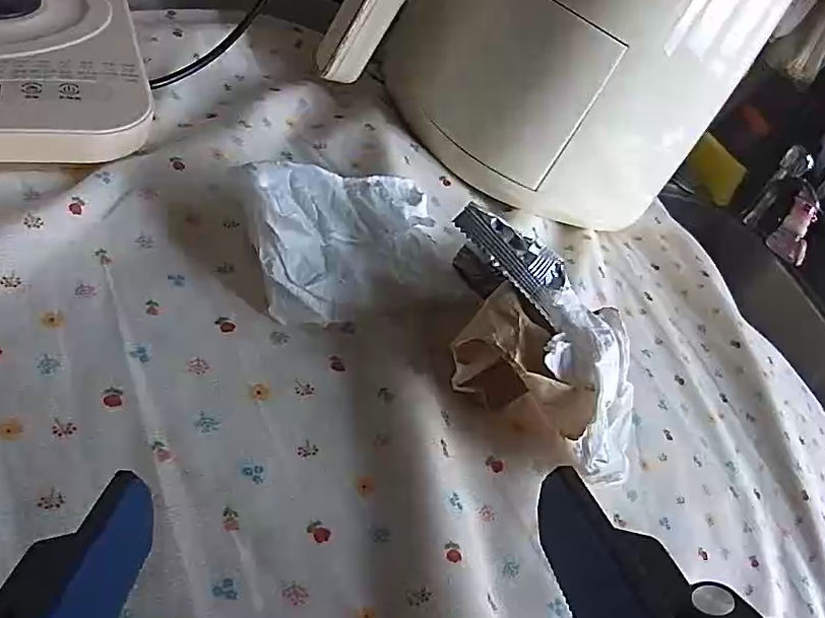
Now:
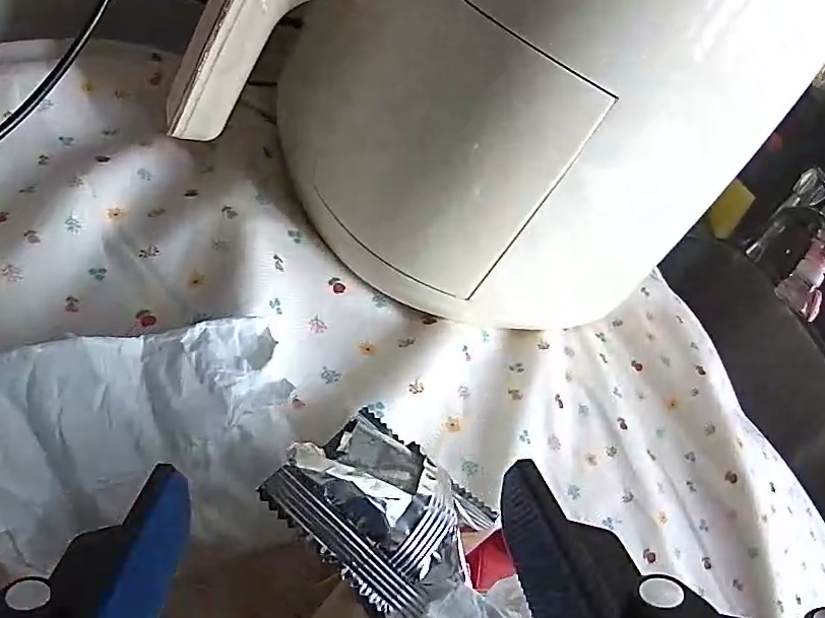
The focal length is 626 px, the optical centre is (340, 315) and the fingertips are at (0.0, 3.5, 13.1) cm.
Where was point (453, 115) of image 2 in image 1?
[521, 64]
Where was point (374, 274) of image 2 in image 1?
[470, 173]
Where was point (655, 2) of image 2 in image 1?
[648, 1]
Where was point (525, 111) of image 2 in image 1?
[567, 67]
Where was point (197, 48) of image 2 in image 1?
[350, 15]
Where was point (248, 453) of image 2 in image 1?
[416, 247]
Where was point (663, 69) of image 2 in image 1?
[654, 51]
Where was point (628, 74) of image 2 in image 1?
[631, 40]
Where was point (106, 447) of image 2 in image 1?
[341, 222]
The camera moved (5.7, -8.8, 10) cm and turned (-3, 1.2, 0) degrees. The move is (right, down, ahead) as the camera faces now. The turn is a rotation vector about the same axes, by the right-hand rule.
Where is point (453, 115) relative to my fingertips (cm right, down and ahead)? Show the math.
In image 1: (521, 64)
Lens distortion: too large to triangulate
Estimated depth ≈ 21.3 cm
Right of the camera ≈ 4.0 cm
Down from the camera ≈ -7.2 cm
From the fingertips = (right, down, depth) - fingertips = (4.0, -7.2, 21.3) - (0.0, 3.5, 13.1) = (4.0, -10.7, 8.2) cm
Between the fingers? no
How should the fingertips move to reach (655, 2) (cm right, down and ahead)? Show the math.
In image 1: (648, 1)
Lens distortion: too large to triangulate
Estimated depth ≈ 16.6 cm
Right of the camera ≈ 10.2 cm
Down from the camera ≈ -10.2 cm
From the fingertips = (right, down, depth) - fingertips = (10.2, -10.2, 16.6) - (0.0, 3.5, 13.1) = (10.2, -13.7, 3.5) cm
Between the fingers? no
